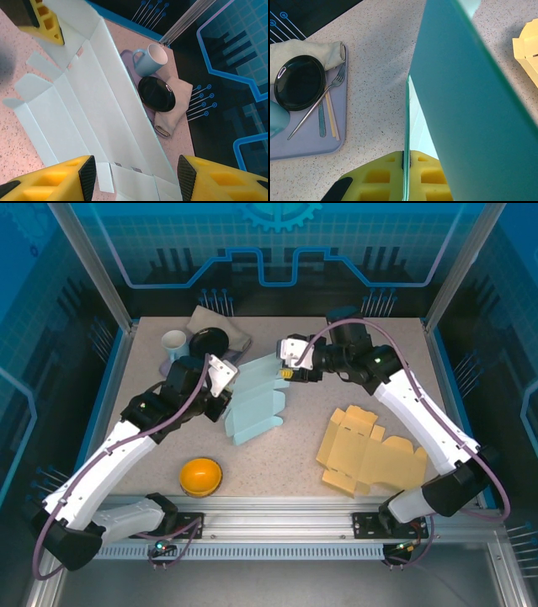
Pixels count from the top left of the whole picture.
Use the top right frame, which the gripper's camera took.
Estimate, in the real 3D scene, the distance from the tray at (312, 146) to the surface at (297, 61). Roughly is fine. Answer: approximately 229 millimetres
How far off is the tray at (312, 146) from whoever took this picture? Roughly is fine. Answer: approximately 373 millimetres
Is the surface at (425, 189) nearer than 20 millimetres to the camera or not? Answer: no
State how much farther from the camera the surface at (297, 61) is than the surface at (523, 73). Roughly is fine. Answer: approximately 68 millimetres
